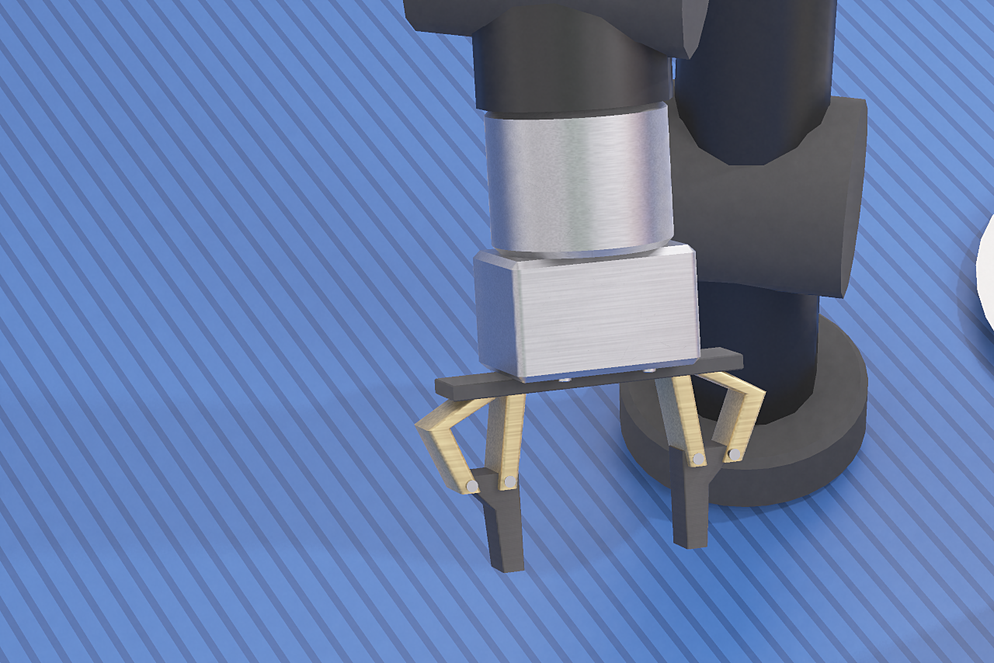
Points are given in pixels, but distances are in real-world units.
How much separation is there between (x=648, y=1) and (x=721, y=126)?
402mm

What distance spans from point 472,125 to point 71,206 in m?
0.230

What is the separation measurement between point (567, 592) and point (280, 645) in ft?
0.472

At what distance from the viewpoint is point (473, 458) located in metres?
1.873

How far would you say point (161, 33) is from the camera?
83.85 inches

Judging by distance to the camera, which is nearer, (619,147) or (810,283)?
(619,147)

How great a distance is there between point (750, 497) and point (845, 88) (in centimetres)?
33.6

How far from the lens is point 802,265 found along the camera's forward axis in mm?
1735

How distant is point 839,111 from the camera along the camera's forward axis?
173.8cm

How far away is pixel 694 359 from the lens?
137.4cm

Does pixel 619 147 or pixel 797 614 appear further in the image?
pixel 797 614

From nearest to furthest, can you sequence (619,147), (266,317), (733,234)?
(619,147), (733,234), (266,317)

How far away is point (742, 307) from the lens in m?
1.777

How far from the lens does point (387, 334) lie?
1941 millimetres

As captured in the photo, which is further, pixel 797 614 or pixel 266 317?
pixel 266 317

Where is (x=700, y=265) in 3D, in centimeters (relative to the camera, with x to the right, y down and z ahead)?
(9.8, -3.2, 175.1)

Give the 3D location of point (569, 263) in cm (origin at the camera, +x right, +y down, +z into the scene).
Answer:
(2.7, -2.5, 135.3)

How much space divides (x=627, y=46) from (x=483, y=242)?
657mm

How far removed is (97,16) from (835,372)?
0.537m

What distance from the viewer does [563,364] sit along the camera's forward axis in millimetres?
1357

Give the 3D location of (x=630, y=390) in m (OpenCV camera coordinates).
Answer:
(0.068, 0.030, 1.855)

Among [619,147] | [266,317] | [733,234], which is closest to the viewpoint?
[619,147]

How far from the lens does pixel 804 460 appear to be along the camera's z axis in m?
1.823
